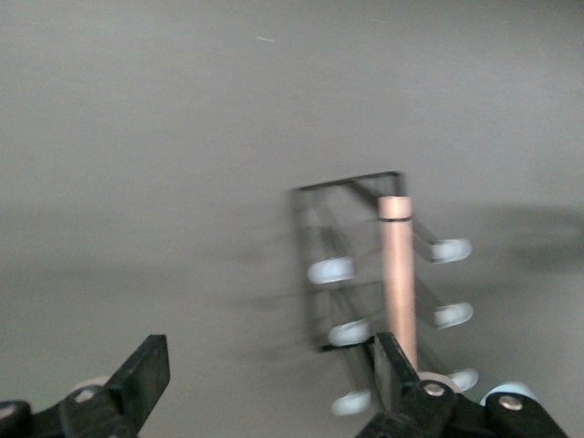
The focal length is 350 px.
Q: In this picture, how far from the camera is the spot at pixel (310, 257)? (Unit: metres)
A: Its depth is about 0.459 metres.
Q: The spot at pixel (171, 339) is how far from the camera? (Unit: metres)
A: That's 0.473 metres.
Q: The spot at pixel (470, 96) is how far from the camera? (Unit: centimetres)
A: About 42.2 centimetres.
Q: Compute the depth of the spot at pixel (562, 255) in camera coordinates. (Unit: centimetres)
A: Roughly 48.3 centimetres from the viewpoint.
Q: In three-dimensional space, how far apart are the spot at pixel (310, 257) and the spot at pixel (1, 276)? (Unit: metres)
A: About 0.386 metres.
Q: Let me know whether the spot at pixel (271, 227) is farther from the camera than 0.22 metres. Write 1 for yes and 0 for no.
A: 1
